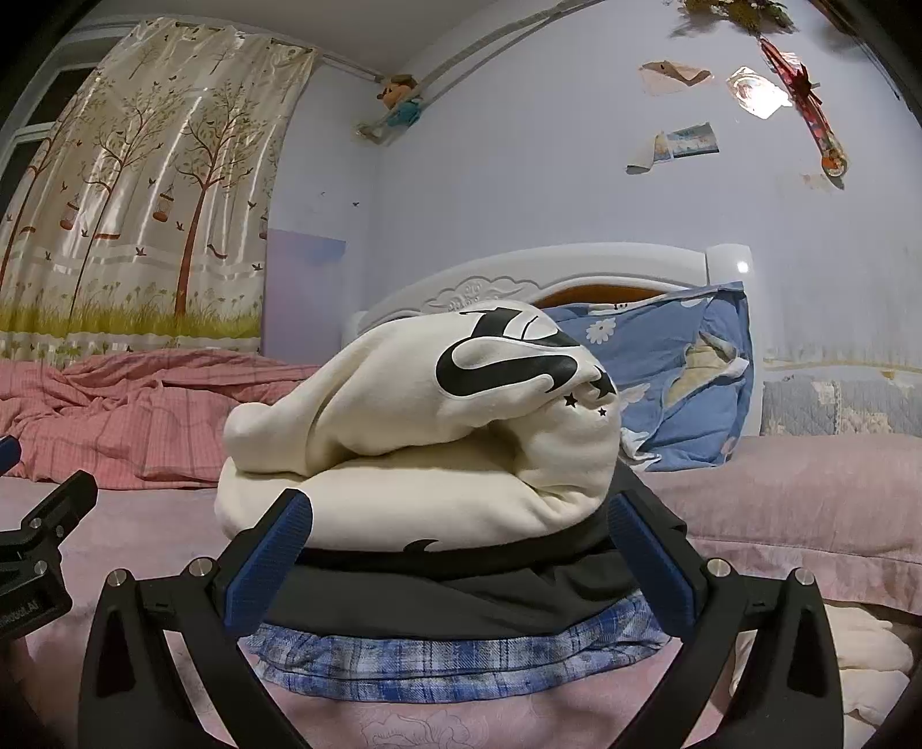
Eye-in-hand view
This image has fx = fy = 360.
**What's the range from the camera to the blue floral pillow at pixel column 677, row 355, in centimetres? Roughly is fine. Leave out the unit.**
49

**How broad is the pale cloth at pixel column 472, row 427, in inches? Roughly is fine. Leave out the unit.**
5

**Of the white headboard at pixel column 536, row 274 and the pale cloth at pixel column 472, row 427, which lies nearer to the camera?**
pale cloth

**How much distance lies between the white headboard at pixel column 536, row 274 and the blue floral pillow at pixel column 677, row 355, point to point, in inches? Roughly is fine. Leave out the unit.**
17

